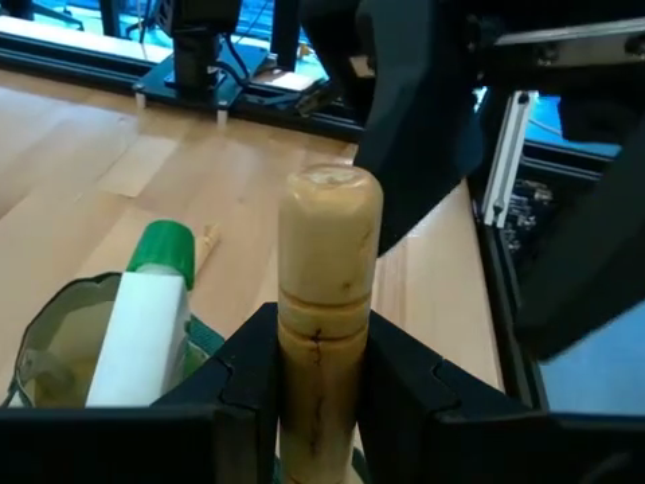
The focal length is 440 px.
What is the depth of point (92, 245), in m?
0.364
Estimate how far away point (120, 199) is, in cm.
41.1
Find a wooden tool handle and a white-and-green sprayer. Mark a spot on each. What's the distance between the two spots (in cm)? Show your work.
Wooden tool handle: pixel (324, 303), depth ≈ 7.1 cm
White-and-green sprayer: pixel (145, 323), depth ≈ 9.2 cm
Difference in the image plane ≈ 3.6 cm
Depth difference = 9.2 - 7.1 = 2.1 cm
Straight-line distance = √(difference in the image plane² + depth difference²) = √(3.6² + 2.1²) = 4.2 cm
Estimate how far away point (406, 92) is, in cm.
11.5
